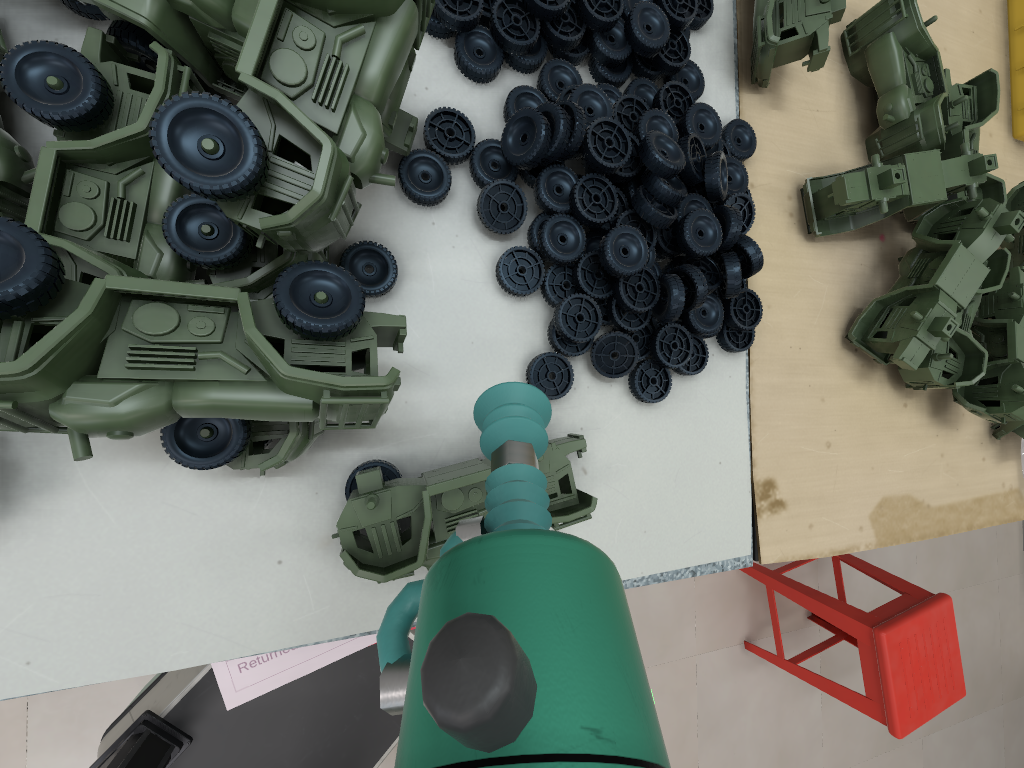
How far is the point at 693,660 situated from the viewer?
1339mm

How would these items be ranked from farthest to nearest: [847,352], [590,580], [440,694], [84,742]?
[84,742]
[847,352]
[590,580]
[440,694]

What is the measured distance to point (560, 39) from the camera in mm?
333

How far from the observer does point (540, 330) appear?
1.135ft

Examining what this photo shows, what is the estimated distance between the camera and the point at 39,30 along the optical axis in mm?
251

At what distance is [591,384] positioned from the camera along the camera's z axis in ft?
1.179

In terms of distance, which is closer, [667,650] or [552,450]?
[552,450]

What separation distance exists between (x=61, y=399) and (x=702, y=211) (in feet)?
1.383

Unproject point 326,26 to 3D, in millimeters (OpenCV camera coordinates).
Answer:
(-89, -172, 189)

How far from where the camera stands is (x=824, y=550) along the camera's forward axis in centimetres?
43.9

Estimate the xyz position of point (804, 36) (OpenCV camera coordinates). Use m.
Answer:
(0.277, -0.329, 0.370)

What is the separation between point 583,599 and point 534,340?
0.292 m

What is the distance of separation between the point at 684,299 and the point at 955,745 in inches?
111.90

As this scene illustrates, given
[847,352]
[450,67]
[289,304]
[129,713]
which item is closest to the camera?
[289,304]

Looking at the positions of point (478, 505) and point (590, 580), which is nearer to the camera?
point (590, 580)

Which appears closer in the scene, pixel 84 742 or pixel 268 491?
pixel 268 491

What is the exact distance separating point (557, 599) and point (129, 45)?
37.4 cm

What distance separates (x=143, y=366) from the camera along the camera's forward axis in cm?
16.5

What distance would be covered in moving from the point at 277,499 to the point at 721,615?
1600 millimetres

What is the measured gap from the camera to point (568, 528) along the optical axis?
34.9cm

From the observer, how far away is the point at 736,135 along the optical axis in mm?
407

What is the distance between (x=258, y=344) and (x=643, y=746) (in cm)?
19.1

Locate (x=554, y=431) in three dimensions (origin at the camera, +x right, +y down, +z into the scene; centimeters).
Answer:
(3.8, 4.2, 34.7)
